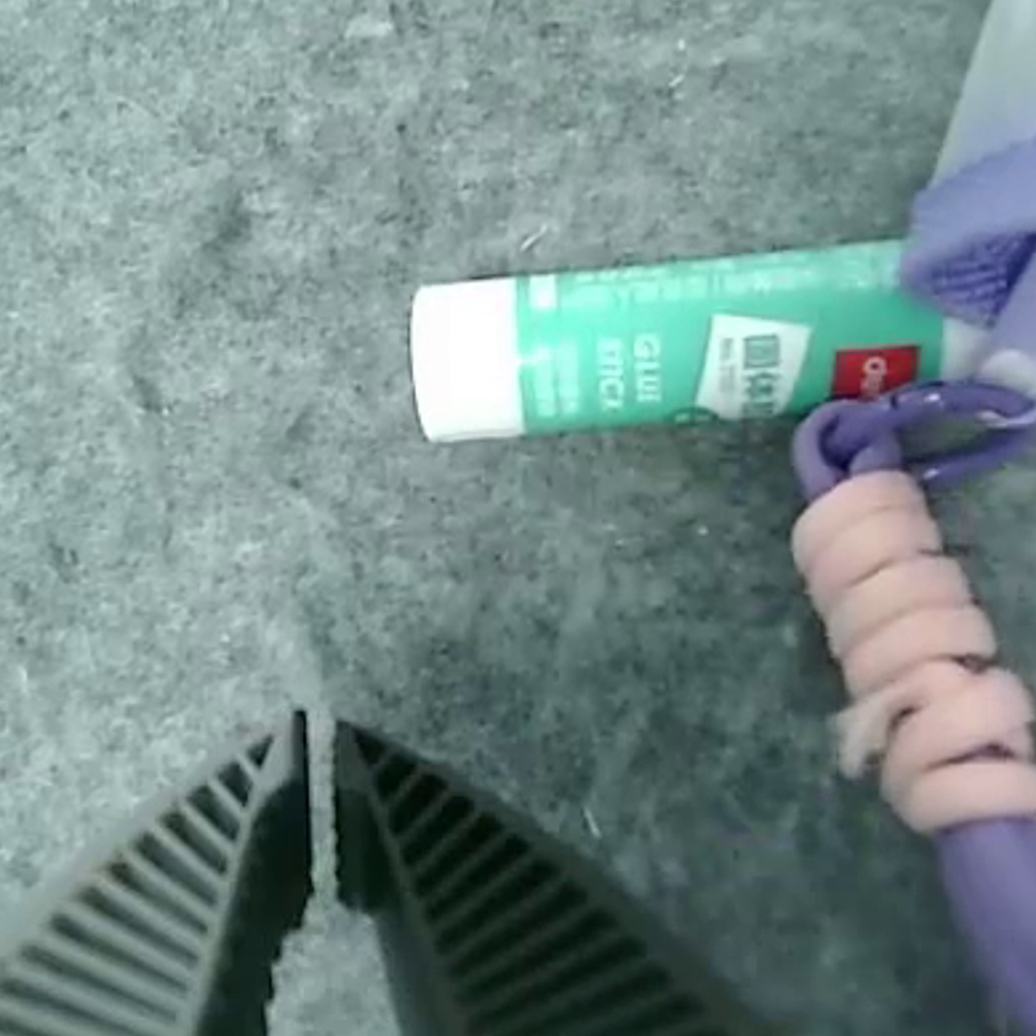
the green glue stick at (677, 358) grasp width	19mm.
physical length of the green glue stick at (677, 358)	59mm.
